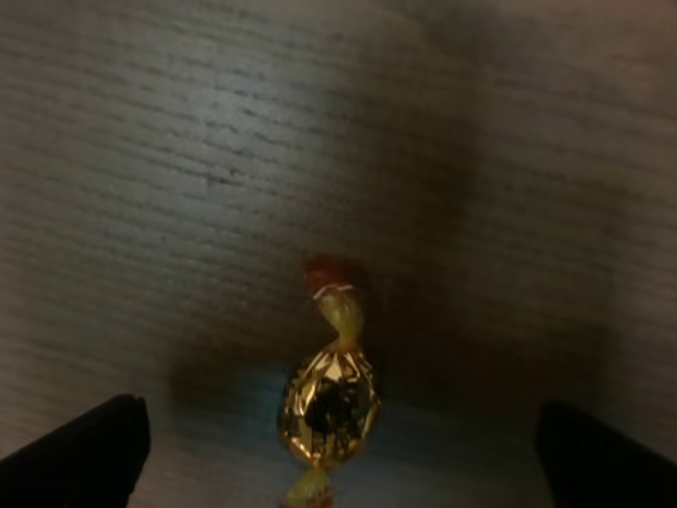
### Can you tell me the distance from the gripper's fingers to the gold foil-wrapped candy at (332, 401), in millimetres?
7

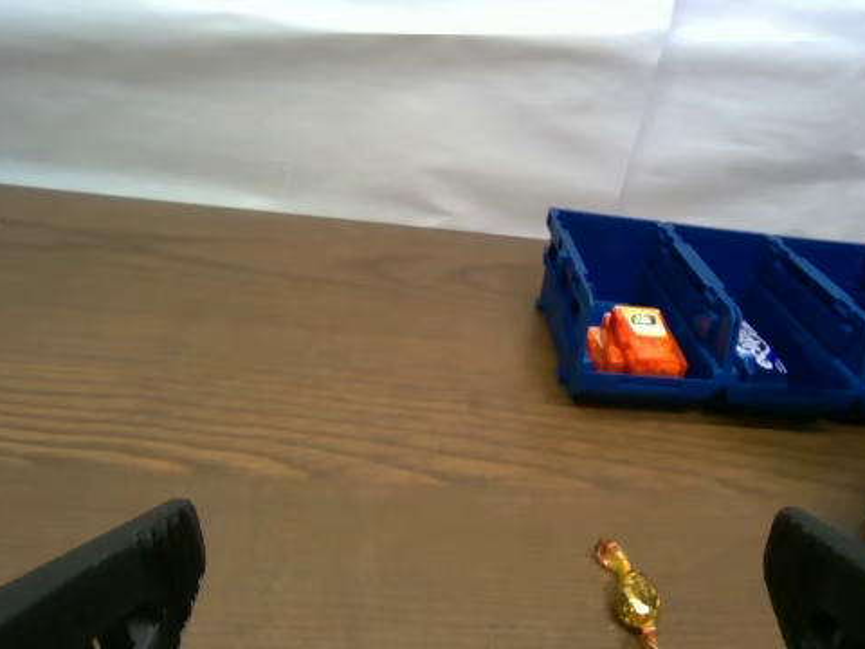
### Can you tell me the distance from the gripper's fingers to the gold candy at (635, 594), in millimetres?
208

